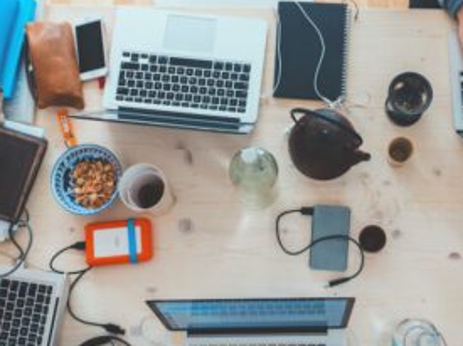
- How far does the camera sit from the silver laptop lid near [253, 314]?
- Its depth is about 1.31 m.
- How much does the silver laptop lid near [253, 314] measure along its longest side?
- 0.36 m, roughly.
- What's the minimum gripper opening that fits around the spiral notebook near [310, 49]?
- Around 0.15 m, I'd say.
- Work out how far the spiral notebook near [310, 49] is from the camera's viewpoint.
- It's roughly 1.49 m from the lens.
